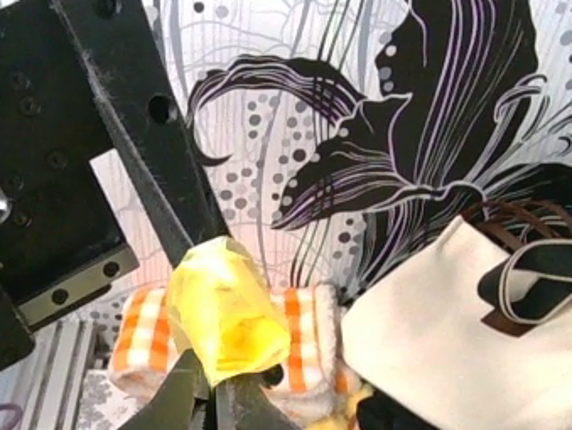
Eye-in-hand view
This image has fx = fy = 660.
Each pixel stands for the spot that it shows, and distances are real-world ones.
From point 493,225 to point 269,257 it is 26.0 cm.
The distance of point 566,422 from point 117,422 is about 46.6 cm.
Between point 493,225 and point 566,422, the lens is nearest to point 566,422.
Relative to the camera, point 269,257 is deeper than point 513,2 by 17.7 cm.
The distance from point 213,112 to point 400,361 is 33.2 cm.
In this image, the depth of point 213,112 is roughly 68.7 cm.
